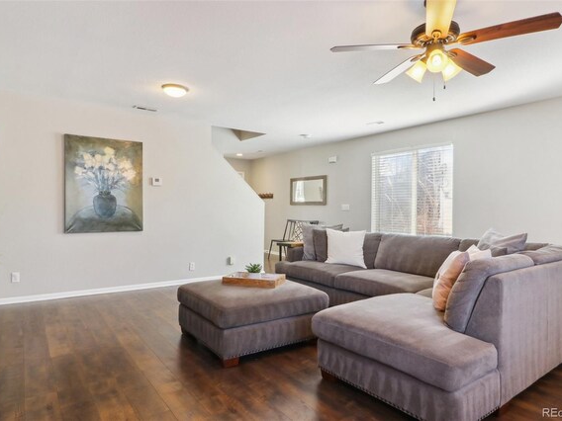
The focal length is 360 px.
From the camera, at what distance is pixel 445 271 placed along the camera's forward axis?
230 centimetres

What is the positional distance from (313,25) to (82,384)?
282 centimetres

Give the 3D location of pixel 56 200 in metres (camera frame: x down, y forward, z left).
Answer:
(-0.13, 4.49, 2.74)

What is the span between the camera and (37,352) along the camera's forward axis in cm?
280

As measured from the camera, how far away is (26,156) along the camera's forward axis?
4300mm

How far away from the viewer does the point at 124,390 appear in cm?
221

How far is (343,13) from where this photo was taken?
93.1 inches

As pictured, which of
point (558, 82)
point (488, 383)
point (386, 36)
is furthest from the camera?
point (558, 82)

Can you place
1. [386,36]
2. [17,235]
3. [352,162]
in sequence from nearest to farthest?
[386,36]
[17,235]
[352,162]

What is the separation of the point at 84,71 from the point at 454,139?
462 cm

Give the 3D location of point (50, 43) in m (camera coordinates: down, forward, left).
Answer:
(-1.32, 2.90, 1.82)

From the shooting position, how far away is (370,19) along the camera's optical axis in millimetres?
2430

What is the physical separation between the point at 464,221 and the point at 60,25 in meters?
4.95

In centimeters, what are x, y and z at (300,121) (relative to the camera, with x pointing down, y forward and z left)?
(-132, 529, -29)

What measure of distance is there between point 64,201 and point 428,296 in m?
4.26

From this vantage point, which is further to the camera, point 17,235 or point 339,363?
point 17,235

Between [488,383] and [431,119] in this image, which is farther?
[431,119]

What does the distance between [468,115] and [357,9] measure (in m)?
3.27

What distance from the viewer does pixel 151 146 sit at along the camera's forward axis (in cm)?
513

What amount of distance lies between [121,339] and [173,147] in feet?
9.89

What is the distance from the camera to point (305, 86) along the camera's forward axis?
149 inches

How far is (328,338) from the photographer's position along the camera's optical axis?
2212mm

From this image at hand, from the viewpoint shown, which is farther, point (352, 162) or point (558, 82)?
point (352, 162)
